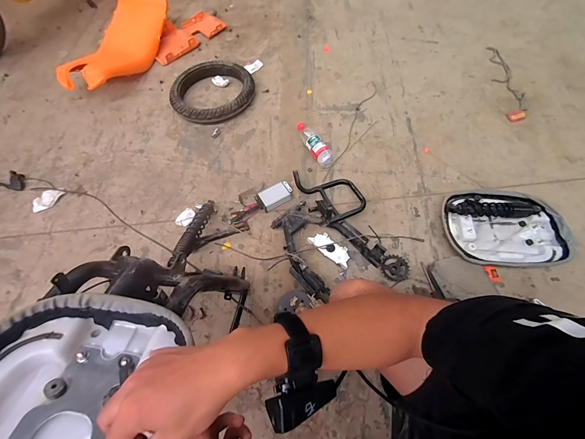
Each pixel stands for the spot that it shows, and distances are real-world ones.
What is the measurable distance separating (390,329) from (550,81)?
1.48 metres

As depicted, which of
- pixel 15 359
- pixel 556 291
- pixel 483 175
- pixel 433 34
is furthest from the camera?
pixel 433 34

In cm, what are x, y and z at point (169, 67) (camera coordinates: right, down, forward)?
(-59.2, -73.4, 137.8)

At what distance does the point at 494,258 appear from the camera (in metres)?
0.85

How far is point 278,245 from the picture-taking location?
3.094 ft

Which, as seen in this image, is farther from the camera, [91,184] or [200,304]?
[91,184]

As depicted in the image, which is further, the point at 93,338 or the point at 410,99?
the point at 410,99

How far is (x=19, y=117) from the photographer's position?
1.30 meters

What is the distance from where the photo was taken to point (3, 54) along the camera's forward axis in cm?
152.3

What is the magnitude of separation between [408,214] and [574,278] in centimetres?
49.2

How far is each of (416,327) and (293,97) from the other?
1.17 metres

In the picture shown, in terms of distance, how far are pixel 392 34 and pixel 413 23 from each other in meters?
0.12

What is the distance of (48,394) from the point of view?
32.2 cm

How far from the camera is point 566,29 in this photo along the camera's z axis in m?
1.28

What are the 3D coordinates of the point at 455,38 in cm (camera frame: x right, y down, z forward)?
(79.8, -88.4, 139.7)

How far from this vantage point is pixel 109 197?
41.45 inches

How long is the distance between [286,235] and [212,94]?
0.80m

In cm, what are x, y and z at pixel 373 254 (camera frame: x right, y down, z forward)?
(24.4, 10.5, 86.1)

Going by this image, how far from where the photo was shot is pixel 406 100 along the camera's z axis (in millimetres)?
1241

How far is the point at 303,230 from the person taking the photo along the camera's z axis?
37.98 inches

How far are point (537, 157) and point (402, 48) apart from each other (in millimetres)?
778

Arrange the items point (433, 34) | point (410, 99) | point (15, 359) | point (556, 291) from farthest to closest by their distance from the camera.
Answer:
point (433, 34) → point (410, 99) → point (556, 291) → point (15, 359)

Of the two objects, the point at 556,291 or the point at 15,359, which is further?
the point at 556,291
